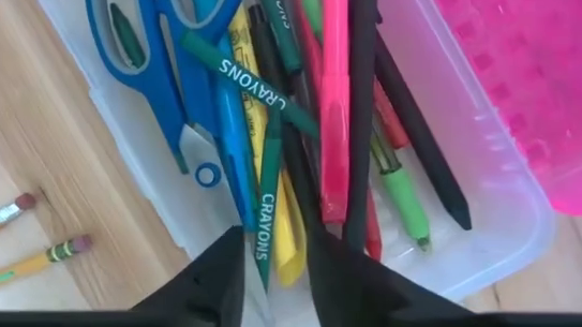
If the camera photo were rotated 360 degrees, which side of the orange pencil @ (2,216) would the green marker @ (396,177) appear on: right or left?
Right.

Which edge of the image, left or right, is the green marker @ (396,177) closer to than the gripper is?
Right.

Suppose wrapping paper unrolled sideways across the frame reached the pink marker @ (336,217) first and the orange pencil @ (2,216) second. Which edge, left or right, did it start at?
Right.

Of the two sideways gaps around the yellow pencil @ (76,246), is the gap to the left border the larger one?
No.

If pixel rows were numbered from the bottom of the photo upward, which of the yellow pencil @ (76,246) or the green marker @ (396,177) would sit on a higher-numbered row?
The green marker.

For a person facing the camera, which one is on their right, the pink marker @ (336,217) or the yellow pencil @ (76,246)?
The yellow pencil.

